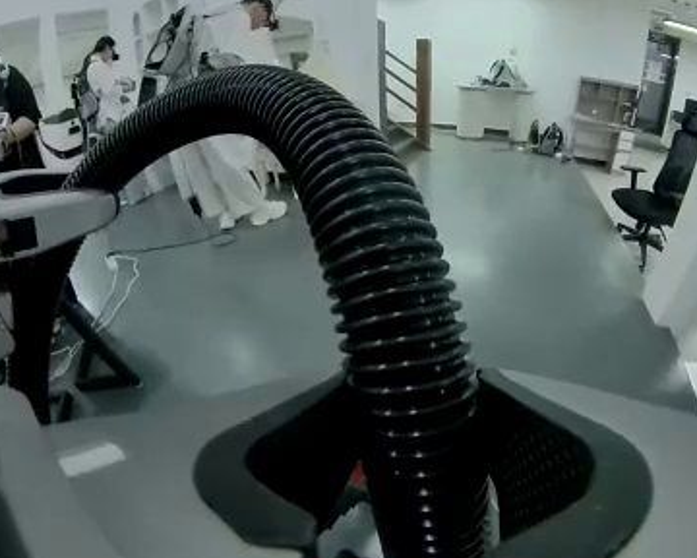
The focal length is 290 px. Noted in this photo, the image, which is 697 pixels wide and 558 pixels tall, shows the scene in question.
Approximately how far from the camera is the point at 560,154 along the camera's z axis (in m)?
2.650

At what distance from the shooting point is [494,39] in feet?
9.686

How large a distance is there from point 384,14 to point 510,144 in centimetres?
286.7

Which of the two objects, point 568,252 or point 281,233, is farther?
point 281,233

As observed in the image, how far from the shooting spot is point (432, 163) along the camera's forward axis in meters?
2.810

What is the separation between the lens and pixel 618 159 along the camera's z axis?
2829 millimetres

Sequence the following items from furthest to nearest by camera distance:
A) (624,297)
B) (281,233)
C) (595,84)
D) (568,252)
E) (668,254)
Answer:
(595,84) → (281,233) → (568,252) → (624,297) → (668,254)

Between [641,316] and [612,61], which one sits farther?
[612,61]

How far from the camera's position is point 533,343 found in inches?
39.15

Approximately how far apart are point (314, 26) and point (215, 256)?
172.3 centimetres

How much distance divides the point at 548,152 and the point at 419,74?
1910 mm

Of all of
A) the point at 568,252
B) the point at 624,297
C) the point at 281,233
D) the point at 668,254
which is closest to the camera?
the point at 668,254

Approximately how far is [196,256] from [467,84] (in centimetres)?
390.1

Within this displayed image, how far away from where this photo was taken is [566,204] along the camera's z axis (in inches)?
72.07

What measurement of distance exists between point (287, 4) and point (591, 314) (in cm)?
276.2

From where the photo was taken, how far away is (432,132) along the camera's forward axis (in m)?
4.089

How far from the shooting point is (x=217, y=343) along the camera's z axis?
126.6cm

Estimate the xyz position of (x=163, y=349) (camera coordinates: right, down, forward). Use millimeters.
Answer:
(-813, 324, 1258)

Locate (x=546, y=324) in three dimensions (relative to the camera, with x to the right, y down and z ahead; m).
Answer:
(0.800, 0.220, 1.044)

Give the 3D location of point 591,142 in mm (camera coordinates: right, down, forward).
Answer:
(3589, -1968, 3090)

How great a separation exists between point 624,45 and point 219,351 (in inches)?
219.22

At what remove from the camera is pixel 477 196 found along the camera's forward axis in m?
2.070

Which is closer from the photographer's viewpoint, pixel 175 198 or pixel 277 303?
pixel 277 303
